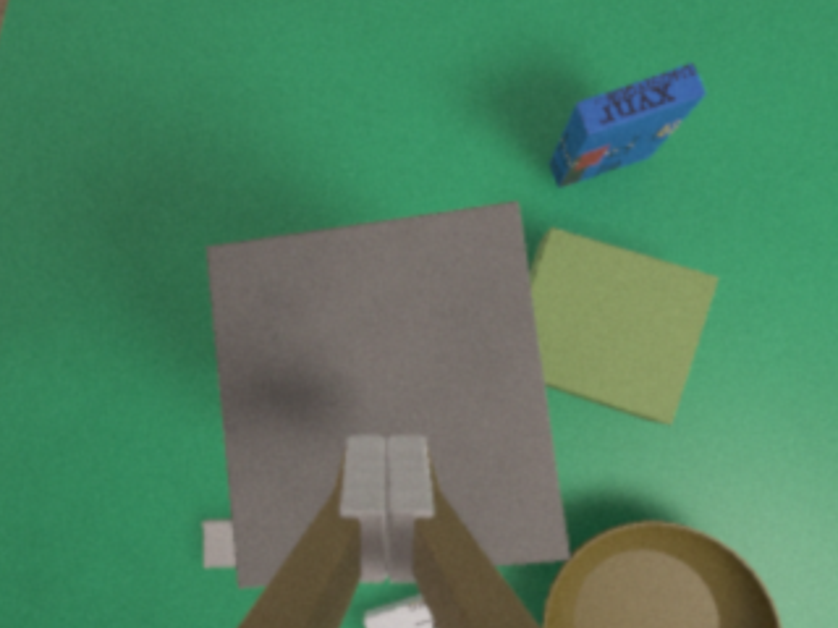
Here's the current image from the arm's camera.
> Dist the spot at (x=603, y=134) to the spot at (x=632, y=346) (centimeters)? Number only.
12
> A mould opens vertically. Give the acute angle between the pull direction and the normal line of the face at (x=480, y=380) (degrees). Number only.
0
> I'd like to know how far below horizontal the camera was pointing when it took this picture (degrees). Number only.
83
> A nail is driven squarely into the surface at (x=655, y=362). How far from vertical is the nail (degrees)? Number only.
0
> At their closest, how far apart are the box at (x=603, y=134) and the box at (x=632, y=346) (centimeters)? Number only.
4
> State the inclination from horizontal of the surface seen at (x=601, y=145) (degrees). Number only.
90
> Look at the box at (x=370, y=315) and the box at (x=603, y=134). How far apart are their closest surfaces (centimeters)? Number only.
9
